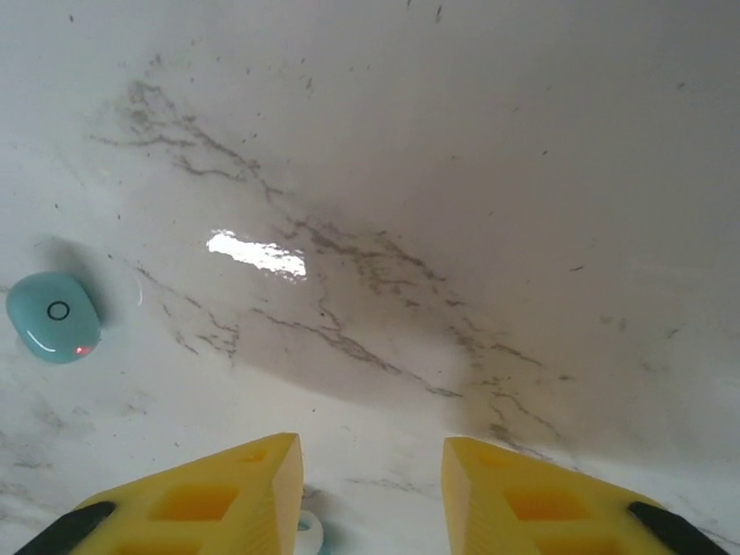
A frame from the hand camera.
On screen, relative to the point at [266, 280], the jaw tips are lower.
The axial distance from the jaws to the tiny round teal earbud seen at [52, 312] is 1.4 cm.
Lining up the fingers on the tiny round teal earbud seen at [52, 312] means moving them 6.9 cm to the left and 2.4 cm up.
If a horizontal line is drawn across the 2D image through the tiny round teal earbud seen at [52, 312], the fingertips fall below it.
